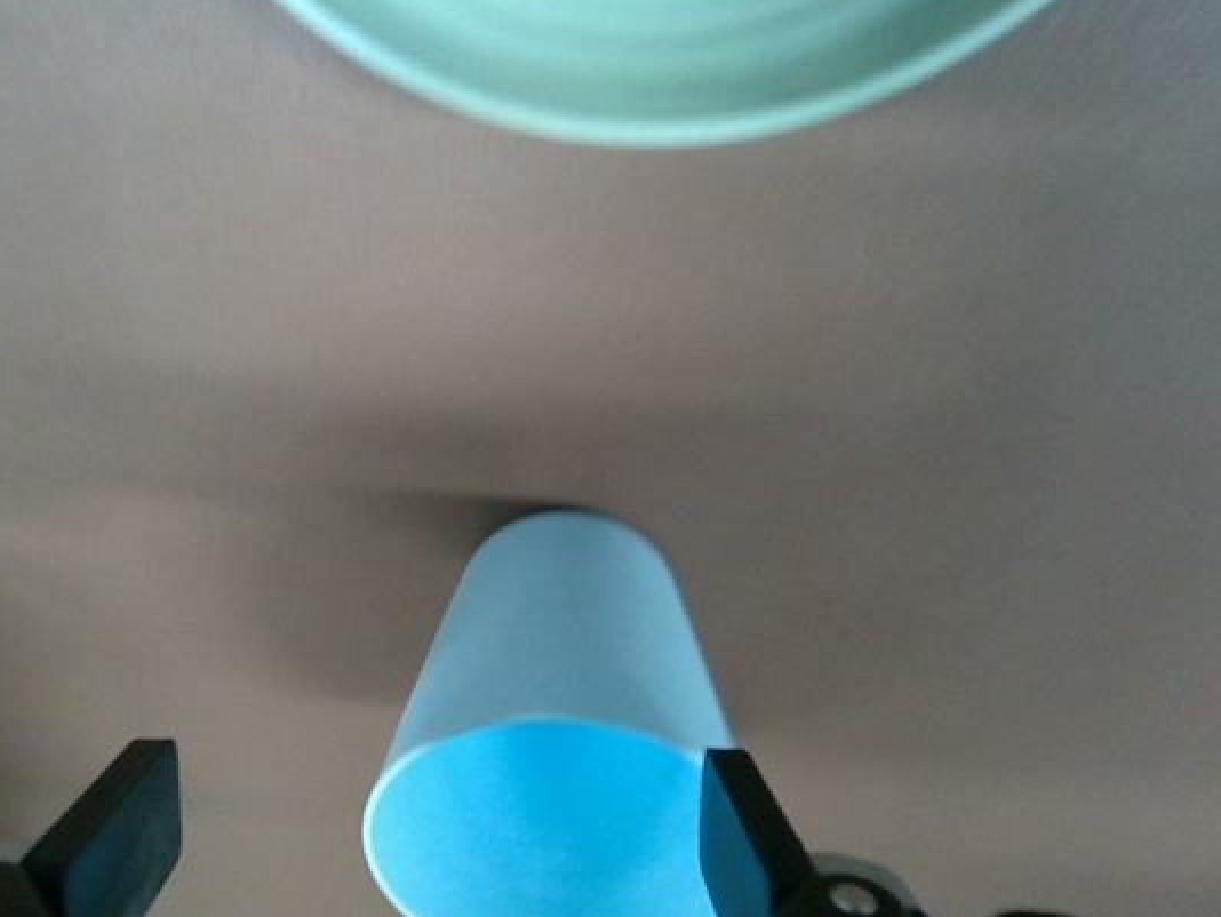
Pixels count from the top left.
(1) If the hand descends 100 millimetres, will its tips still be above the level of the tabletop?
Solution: no
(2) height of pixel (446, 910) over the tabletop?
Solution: 81 millimetres
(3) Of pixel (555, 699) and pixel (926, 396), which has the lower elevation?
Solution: pixel (926, 396)
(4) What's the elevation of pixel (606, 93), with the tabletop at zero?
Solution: 17 millimetres
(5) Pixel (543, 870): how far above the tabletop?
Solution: 65 millimetres
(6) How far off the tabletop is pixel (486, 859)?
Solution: 64 millimetres
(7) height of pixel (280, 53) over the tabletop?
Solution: 0 millimetres
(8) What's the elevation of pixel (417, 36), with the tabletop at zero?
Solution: 19 millimetres
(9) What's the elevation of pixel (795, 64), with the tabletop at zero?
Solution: 16 millimetres
